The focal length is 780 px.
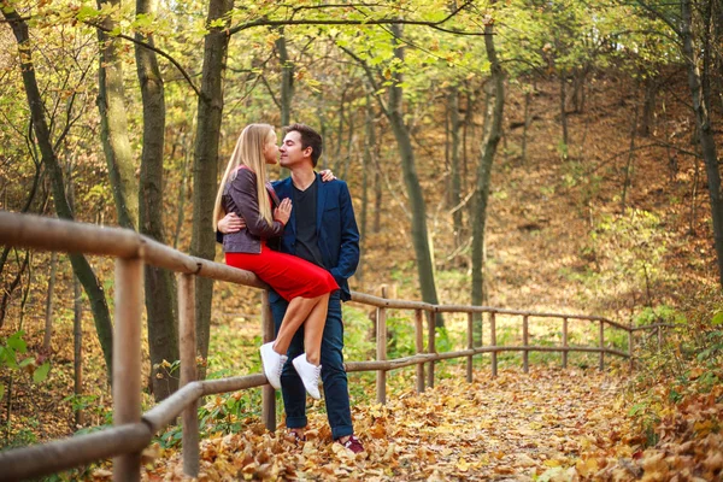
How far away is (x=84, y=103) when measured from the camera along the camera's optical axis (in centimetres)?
1191

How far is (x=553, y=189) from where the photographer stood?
92.1 feet

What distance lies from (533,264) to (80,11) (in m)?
20.1

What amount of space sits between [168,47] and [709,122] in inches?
380

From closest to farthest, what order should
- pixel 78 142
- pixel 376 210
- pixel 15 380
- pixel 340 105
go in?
pixel 15 380 → pixel 78 142 → pixel 340 105 → pixel 376 210

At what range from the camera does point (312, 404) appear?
7207mm

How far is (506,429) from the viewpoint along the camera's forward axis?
6859 mm

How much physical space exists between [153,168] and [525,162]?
23492mm

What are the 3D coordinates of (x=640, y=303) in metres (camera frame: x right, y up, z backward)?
(7.70, -1.71, -21.56)

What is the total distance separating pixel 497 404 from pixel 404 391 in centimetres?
130

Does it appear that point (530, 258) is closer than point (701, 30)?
No

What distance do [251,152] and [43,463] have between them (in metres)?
2.97

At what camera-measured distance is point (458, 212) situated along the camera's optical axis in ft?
88.2

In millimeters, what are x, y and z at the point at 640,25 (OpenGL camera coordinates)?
(5814, 4483, -16281)

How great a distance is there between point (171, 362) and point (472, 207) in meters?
18.2

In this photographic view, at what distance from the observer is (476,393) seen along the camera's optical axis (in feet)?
32.8

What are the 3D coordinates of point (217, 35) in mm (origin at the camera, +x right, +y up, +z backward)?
(-1452, 2071, -7875)

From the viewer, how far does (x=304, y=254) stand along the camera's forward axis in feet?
16.6

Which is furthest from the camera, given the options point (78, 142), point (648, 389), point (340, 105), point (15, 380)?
point (340, 105)

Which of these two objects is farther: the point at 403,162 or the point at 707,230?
the point at 707,230

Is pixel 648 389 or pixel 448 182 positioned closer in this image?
pixel 648 389

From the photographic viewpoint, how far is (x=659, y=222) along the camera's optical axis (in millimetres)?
24422

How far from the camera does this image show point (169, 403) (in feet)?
11.2
